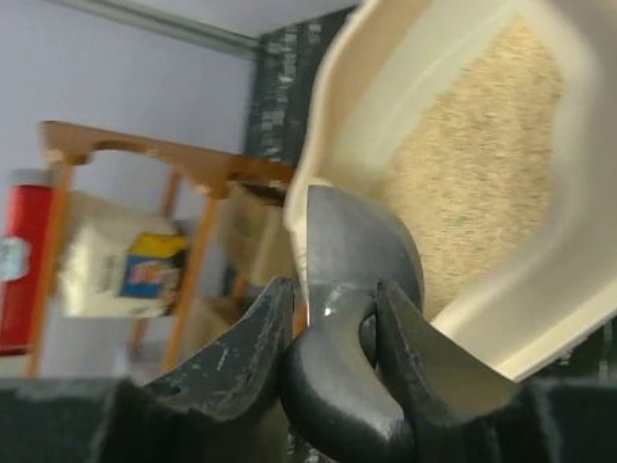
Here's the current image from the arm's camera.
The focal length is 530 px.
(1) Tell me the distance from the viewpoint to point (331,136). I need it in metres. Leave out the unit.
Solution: 0.484
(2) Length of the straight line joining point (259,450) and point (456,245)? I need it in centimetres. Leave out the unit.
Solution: 40.4
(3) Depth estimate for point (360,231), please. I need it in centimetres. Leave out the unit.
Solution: 17.4
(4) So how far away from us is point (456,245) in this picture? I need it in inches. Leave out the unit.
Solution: 18.0
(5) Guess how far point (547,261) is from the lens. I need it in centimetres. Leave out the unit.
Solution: 24.8
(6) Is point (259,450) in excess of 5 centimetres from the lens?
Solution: Yes.
